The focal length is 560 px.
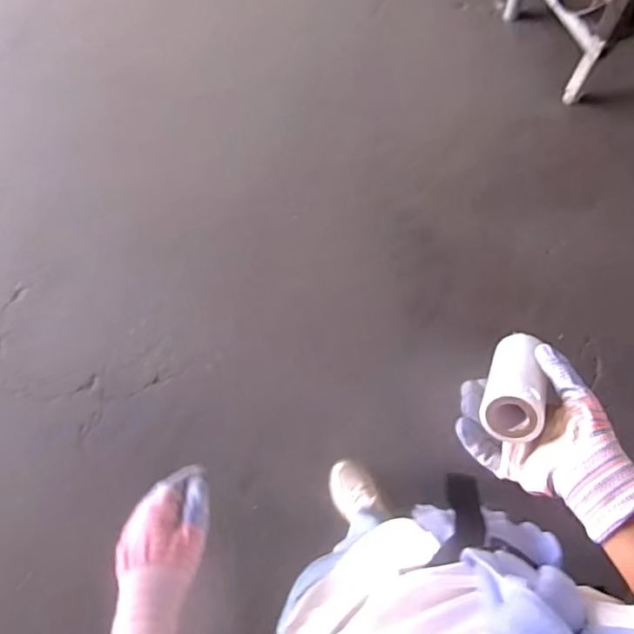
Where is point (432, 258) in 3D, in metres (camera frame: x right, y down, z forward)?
(0.304, -0.155, 1.482)

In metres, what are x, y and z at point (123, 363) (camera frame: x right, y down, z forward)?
(-0.501, 0.121, 1.457)

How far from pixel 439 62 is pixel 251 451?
1.276 metres

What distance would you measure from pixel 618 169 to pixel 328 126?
2.693ft

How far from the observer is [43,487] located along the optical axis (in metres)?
1.379

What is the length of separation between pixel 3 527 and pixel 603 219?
1.713 meters

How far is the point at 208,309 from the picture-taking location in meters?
1.486

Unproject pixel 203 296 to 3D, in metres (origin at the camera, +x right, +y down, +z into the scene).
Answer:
(-0.300, -0.054, 1.485)

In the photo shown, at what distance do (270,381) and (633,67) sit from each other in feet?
4.234

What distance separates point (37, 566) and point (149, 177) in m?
1.037

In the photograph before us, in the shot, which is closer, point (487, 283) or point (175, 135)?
point (487, 283)

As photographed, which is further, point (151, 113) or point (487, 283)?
point (151, 113)

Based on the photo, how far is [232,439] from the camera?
1463 millimetres

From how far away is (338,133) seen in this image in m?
1.666

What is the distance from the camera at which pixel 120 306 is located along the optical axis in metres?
1.494

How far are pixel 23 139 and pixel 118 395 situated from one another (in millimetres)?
820

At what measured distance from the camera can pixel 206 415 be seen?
1456 millimetres

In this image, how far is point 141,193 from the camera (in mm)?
1581

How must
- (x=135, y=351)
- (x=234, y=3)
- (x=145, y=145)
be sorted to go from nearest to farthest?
(x=135, y=351), (x=145, y=145), (x=234, y=3)

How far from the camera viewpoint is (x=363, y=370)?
4.931ft

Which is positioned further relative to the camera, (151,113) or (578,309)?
(151,113)

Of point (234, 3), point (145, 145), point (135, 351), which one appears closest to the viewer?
point (135, 351)

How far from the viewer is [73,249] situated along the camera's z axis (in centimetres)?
154.8
